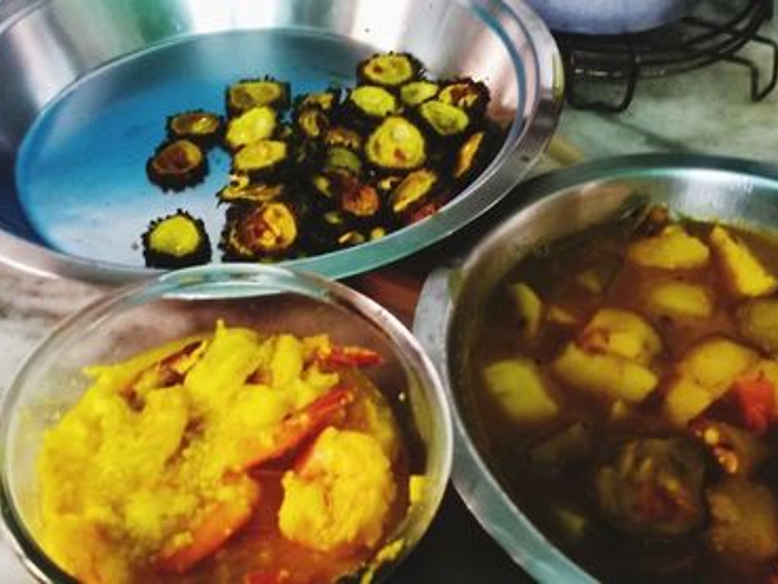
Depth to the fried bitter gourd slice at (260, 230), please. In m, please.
0.528 m
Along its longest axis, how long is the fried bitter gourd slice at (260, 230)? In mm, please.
30 mm
